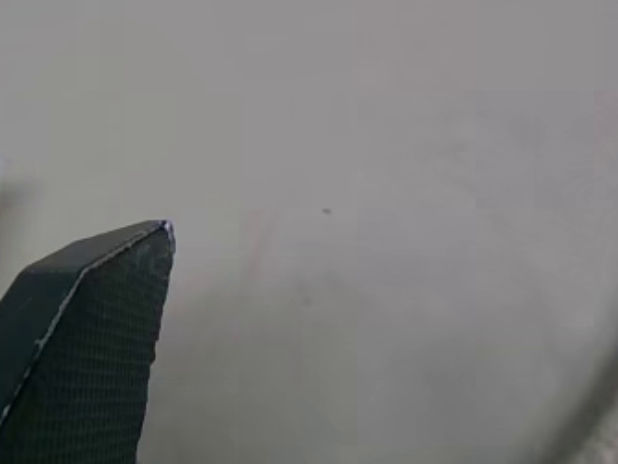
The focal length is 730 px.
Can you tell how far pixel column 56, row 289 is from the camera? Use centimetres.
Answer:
Along the camera's viewing axis, pixel column 56, row 289 is 7.5 centimetres out.
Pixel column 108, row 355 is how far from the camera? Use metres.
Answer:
The estimated depth of pixel column 108, row 355 from the camera is 0.082 metres.
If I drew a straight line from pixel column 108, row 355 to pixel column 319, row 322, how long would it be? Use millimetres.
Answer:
The distance of pixel column 108, row 355 from pixel column 319, row 322 is about 90 millimetres.
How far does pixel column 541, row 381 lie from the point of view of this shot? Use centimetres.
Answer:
In this image, the depth of pixel column 541, row 381 is roughly 15.3 centimetres.
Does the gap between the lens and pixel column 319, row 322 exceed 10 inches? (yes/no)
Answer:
No.
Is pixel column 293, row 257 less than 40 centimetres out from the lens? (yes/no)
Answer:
Yes.
